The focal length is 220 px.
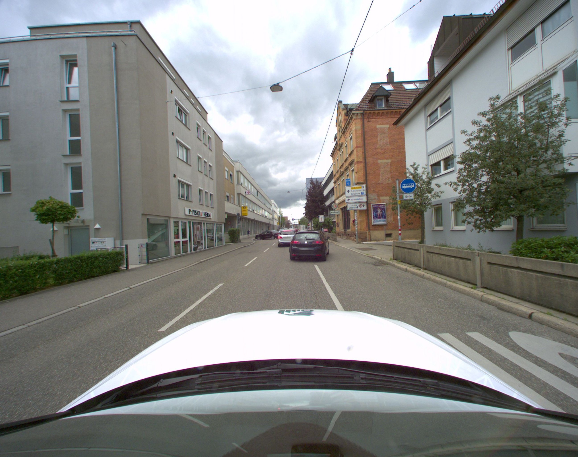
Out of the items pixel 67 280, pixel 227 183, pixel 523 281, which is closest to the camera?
pixel 523 281

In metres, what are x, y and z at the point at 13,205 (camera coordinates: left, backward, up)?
(14.44, -11.16, 1.09)

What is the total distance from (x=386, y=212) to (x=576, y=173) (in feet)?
44.0

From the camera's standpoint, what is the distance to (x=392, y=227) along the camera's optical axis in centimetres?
1927

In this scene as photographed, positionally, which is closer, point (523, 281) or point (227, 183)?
point (523, 281)

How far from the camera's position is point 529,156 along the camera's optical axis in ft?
19.7

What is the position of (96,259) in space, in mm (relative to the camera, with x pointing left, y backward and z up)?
(7310, -8047, -1197)

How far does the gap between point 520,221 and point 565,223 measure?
1.11 metres

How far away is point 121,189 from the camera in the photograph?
1111 centimetres

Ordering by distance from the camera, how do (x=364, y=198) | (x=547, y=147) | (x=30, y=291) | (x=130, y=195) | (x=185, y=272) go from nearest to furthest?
(x=547, y=147) → (x=30, y=291) → (x=185, y=272) → (x=130, y=195) → (x=364, y=198)

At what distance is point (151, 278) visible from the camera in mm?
8138

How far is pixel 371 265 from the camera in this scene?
8821mm

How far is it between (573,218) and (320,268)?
24.0 ft

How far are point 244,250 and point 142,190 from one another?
333 inches

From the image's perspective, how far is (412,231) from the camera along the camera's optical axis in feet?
62.9

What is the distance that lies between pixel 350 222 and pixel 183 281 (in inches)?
715

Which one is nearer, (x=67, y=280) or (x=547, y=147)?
(x=547, y=147)

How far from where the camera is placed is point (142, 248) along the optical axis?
10904mm

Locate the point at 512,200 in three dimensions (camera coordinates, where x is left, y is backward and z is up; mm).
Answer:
(-6118, -6035, 744)

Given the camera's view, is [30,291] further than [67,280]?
No

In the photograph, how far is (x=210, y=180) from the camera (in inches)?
811

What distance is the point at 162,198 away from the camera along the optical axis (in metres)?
13.0

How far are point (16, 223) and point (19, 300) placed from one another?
377 inches
